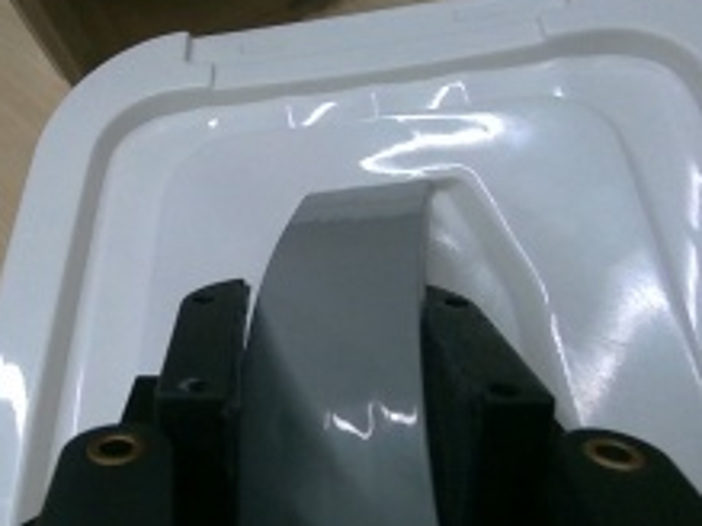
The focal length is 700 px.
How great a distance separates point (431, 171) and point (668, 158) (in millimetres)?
47

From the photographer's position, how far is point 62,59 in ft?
0.788

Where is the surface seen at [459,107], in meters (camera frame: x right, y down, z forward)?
(0.025, -0.037, 0.171)

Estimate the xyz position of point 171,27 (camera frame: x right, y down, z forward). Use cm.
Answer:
(-6.4, -8.4, 24.3)

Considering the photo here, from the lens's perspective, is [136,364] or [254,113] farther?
[254,113]

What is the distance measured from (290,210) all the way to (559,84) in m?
0.069

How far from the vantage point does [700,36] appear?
0.162 m

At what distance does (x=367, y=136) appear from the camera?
0.553 feet

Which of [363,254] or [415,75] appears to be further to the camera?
[415,75]

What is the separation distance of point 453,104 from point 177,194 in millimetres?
69

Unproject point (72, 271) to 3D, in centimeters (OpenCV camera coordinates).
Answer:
(-6.2, 0.2, 14.8)

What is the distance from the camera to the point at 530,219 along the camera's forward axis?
146 mm

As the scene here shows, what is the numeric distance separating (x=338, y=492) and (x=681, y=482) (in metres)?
0.032

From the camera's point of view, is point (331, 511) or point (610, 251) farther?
point (610, 251)

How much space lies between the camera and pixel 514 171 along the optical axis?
0.156m

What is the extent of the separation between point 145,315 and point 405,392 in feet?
0.261

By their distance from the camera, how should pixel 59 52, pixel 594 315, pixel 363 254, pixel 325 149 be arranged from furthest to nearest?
1. pixel 59 52
2. pixel 325 149
3. pixel 594 315
4. pixel 363 254

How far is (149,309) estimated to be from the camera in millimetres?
144

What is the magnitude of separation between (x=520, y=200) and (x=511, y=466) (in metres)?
0.087

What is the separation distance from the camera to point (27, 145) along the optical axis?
9.82 inches

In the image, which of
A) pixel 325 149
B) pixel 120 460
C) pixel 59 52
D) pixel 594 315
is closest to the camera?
pixel 120 460

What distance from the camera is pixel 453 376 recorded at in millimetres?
77

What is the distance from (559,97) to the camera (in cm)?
17.0
